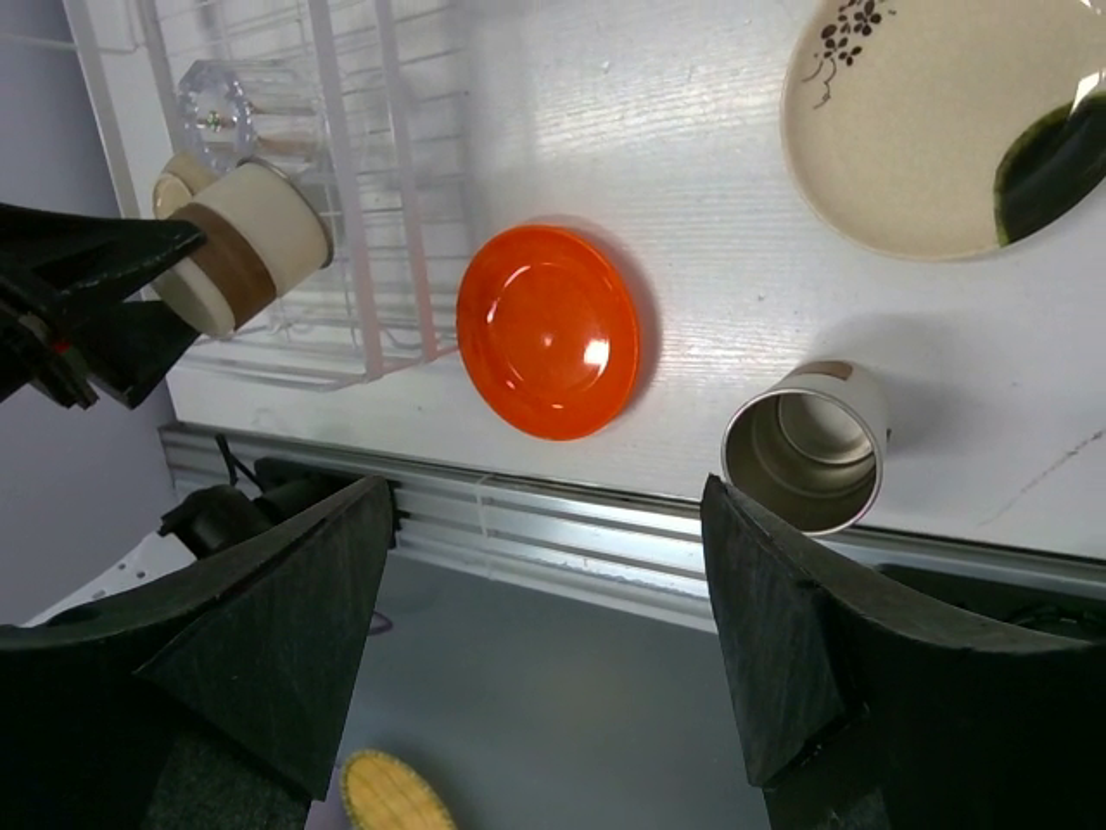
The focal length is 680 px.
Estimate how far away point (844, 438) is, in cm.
39.8
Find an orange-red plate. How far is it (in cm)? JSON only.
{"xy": [546, 320], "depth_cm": 47.8}
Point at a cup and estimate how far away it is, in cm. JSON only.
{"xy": [804, 448], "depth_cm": 40.4}
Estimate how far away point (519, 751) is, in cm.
64.6
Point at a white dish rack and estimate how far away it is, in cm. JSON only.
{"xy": [329, 329], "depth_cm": 61.4}
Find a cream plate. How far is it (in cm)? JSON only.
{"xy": [946, 120], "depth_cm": 32.5}
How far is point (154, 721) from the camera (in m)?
0.067
